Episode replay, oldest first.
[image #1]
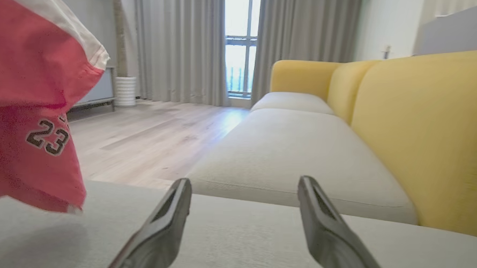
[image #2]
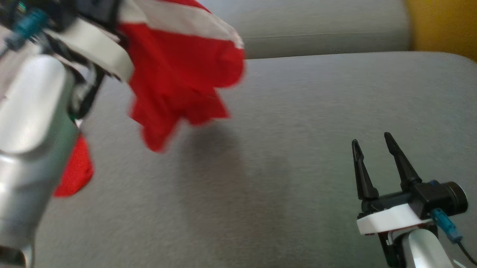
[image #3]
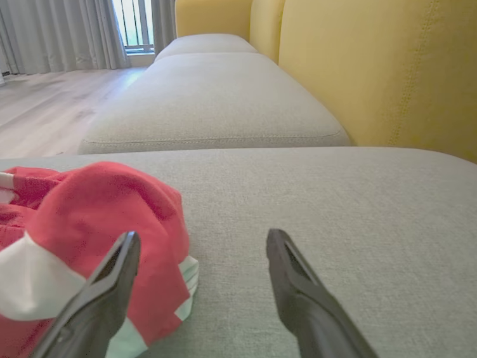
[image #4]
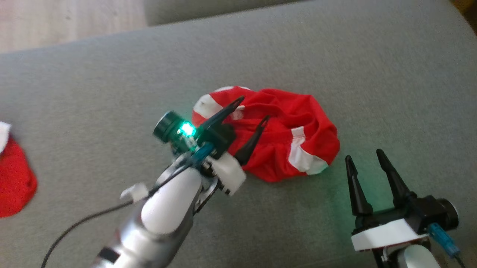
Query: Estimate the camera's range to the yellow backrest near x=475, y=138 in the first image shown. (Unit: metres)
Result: 0.48
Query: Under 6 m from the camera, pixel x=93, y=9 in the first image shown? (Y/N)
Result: Y
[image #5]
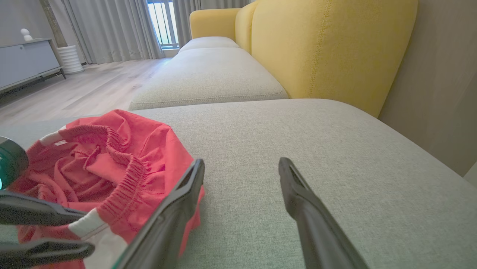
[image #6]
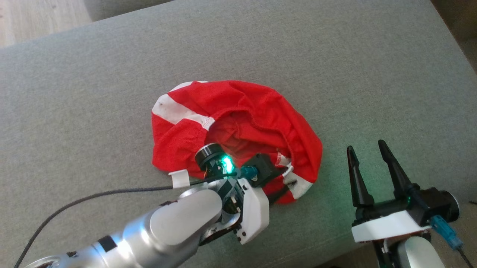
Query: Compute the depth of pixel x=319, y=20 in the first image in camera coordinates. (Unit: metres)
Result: 3.43
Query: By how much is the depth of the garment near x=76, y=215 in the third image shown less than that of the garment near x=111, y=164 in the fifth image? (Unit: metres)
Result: 0.05
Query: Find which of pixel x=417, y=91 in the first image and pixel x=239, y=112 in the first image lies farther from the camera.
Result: pixel x=239, y=112 in the first image
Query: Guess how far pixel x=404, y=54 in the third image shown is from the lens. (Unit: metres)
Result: 0.56
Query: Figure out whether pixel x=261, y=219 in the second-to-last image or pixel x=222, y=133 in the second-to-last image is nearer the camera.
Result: pixel x=261, y=219 in the second-to-last image
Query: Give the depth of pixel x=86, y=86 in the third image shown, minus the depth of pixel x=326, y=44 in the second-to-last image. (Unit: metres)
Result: 2.15
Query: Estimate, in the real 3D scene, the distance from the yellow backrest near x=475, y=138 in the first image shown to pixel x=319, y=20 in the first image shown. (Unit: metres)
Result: 3.31
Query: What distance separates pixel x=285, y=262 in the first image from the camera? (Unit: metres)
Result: 0.29
